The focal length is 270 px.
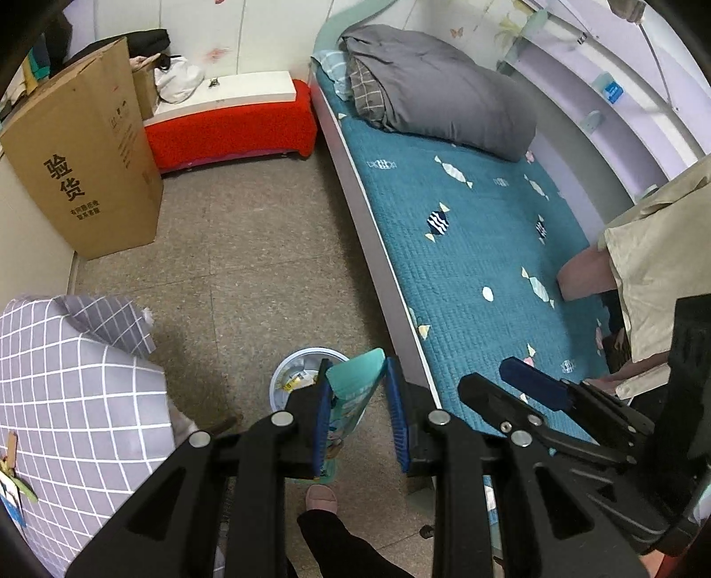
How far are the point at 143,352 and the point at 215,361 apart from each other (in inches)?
17.86

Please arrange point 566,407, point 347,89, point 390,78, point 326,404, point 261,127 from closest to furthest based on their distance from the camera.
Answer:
point 326,404 < point 566,407 < point 390,78 < point 347,89 < point 261,127

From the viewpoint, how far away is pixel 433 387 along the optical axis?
0.578 meters

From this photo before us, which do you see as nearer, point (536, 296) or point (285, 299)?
point (536, 296)

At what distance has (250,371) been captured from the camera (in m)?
0.857

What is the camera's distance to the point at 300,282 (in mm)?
1025

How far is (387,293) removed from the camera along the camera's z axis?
71.7 centimetres

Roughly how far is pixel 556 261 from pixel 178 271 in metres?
1.477

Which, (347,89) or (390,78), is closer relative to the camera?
(390,78)

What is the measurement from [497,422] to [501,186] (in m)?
1.102

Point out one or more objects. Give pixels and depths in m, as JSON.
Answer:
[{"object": "teal printed plastic packet", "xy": [353, 387], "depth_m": 0.108}]

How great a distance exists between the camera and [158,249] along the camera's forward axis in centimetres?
91.0

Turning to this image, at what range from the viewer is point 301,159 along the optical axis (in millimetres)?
1261

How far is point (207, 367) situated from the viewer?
0.818 meters

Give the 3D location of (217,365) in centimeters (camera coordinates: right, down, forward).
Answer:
(-47.8, 23.3, 83.1)

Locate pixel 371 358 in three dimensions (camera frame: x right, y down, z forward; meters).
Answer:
(0.006, 0.025, 0.112)

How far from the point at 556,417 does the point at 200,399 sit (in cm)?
110.6

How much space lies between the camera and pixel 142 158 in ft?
2.355
